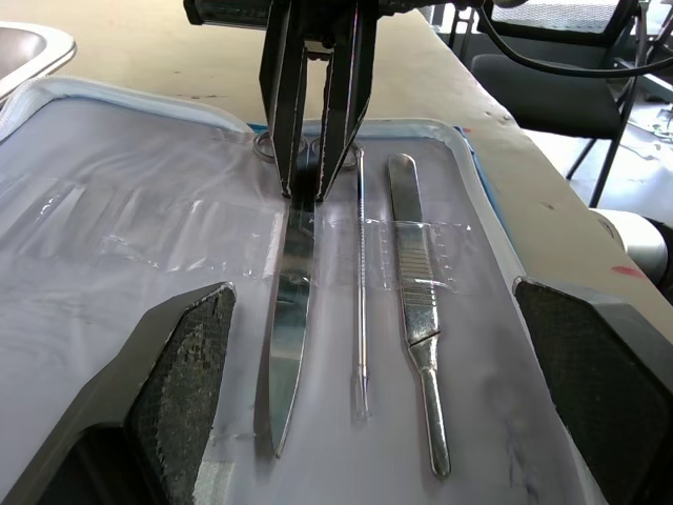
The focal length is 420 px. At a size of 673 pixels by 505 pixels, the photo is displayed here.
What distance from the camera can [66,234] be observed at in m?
0.13

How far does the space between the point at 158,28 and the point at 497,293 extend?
1.076 ft

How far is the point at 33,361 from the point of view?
0.10 metres

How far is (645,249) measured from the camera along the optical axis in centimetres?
28.0

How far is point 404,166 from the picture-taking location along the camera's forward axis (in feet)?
0.52

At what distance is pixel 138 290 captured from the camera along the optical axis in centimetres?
11.2

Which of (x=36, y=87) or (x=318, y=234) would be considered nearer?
(x=318, y=234)

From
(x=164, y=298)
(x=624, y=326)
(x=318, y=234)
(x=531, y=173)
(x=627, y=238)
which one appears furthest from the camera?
(x=627, y=238)

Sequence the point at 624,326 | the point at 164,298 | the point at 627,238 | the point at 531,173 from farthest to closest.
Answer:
1. the point at 627,238
2. the point at 531,173
3. the point at 164,298
4. the point at 624,326

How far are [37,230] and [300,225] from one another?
0.08 m

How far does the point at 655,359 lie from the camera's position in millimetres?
61

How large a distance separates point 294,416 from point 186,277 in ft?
0.17

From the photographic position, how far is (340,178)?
152 millimetres

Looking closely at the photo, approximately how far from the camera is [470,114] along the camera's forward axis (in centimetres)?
21.6

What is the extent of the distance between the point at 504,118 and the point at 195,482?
0.21 meters

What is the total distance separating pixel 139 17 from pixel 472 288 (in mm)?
365

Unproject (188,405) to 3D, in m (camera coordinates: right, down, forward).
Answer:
(-0.025, 0.026, 0.069)

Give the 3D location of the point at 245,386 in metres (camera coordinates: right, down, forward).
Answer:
(-0.021, 0.030, 0.093)

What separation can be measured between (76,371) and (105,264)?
35 mm

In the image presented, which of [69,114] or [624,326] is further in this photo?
[69,114]

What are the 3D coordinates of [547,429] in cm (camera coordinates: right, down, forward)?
(4.5, 3.8, 8.7)

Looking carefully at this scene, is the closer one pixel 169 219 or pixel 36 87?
pixel 169 219

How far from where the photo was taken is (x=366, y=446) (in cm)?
8.5
